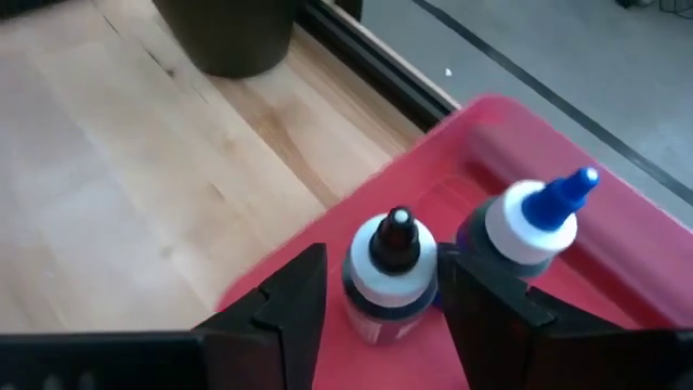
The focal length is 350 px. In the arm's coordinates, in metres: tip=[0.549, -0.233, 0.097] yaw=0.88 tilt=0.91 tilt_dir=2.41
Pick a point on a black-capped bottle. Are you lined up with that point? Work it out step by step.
Black-capped bottle: at (393, 254)
Going straight down, the gripper lands at: (387, 255)
Offset right in the picture ≈ 0.001 m
Offset up in the picture ≈ -0.002 m
Picture right, in the arm's axes = (cos(yaw), sin(yaw)) = (cos(0.88), sin(0.88)) = (0.637, 0.771)
Picture up, in the arm's axes = (-sin(yaw), cos(yaw)) = (-0.771, 0.637)
Move = offset right × picture right + offset up × picture up = 0.001 × (0.637, 0.771) + (-0.002) × (-0.771, 0.637) = (0.002, -0.001) m
Target = tip + move = (0.549, -0.233) + (0.002, -0.001) = (0.551, -0.234) m
Distance to move = √(0.002² + (-0.001)²) = 0.002 m
Lined up (within 0.02 m)? 0.002 < 0.02, so yes
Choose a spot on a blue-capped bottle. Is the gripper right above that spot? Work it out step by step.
Blue-capped bottle: at (536, 216)
Going straight down, the gripper lands at: (387, 255)
Offset right in the picture ≈ 0.049 m
Offset up in the picture ≈ 0.013 m
Picture right, in the arm's axes = (cos(yaw), sin(yaw)) = (cos(0.88), sin(0.88)) = (0.637, 0.771)
Picture up, in the arm's axes = (-sin(yaw), cos(yaw)) = (-0.771, 0.637)
Move = offset right × picture right + offset up × picture up = 0.049 × (0.637, 0.771) + 0.013 × (-0.771, 0.637) = (0.021, 0.046) m
Target = tip + move = (0.549, -0.233) + (0.021, 0.046) = (0.570, -0.187) m
Distance to move = √(0.021² + 0.046²) = 0.051 m
Lined up (within 0.02 m)? 0.051 ≥ 0.02, so no
